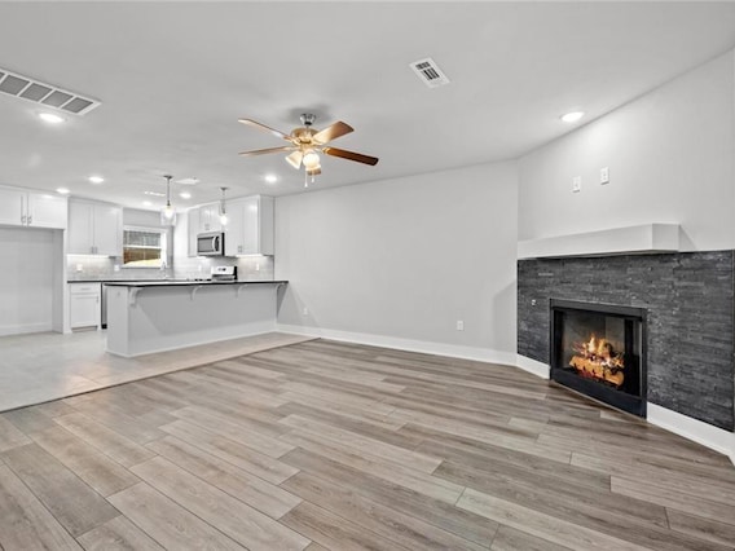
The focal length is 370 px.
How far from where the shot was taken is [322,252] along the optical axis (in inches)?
255

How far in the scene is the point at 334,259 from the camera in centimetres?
634

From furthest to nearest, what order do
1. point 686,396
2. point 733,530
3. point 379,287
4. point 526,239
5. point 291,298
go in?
1. point 291,298
2. point 379,287
3. point 526,239
4. point 686,396
5. point 733,530

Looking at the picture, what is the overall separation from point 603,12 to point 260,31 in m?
1.92

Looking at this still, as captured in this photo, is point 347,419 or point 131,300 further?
point 131,300

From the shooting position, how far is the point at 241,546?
1565 mm

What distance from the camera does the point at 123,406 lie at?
3140 millimetres

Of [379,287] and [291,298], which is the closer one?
[379,287]

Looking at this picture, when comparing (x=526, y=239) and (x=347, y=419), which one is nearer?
(x=347, y=419)

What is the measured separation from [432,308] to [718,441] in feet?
10.6

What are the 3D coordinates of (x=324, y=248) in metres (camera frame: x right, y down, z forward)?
(-0.76, -0.46, 6.46)

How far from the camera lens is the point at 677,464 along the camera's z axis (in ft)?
7.41

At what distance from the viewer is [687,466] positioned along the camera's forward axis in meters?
2.24

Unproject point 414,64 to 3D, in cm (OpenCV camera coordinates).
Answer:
(32, -143, 251)

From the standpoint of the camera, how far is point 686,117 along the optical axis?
270 cm

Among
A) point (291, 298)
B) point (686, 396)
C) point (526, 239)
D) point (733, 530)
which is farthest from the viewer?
point (291, 298)

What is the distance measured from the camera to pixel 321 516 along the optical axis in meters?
1.77

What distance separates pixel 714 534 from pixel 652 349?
149 centimetres

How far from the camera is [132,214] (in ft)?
26.8

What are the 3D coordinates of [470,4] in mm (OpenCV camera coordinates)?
(542, -1431, 1975)

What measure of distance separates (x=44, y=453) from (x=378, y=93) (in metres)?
3.39

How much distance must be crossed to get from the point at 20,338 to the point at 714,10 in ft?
30.4

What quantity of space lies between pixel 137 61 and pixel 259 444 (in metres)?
2.69
